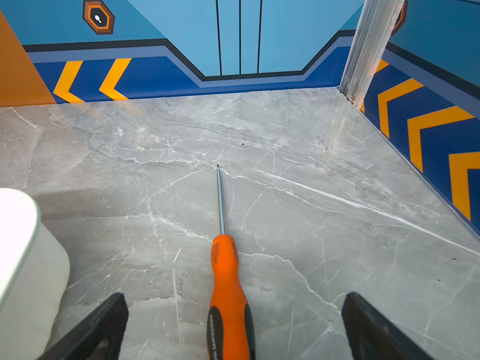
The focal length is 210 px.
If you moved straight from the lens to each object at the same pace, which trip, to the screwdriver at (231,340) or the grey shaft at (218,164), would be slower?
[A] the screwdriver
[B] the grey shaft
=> [B]
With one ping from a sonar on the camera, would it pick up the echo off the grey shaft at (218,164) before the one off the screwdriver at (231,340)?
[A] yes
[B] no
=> [B]
